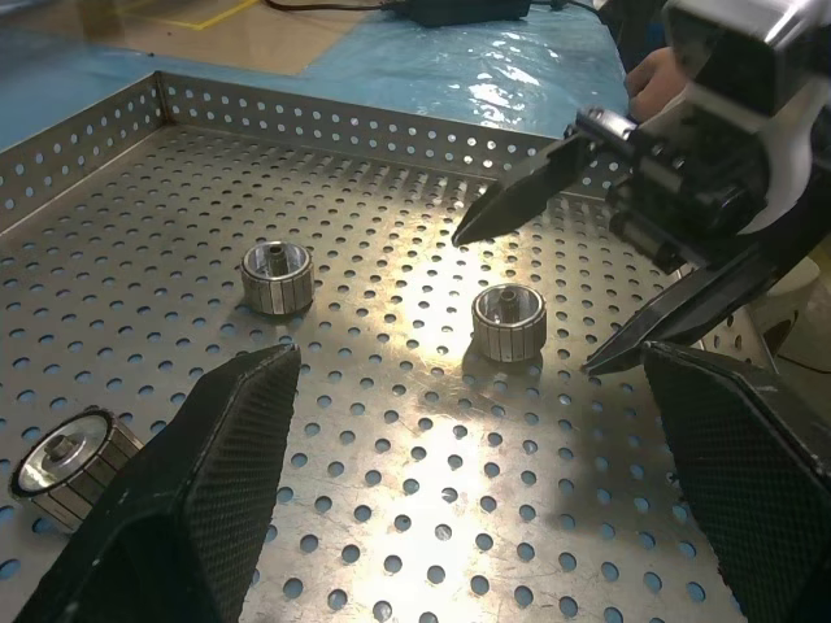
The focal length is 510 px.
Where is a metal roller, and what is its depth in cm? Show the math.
Location: (509, 312)
Edge pixels: (509, 284), (509, 361)
Apparent span = 361 - 284 = 77 px
True span: about 3.8 cm
Depth = focal length * true span / apparent span = 510 * 3.8 / 77 = 25.2 cm
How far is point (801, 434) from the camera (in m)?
0.07
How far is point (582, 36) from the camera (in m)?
0.76
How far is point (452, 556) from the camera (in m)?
0.18
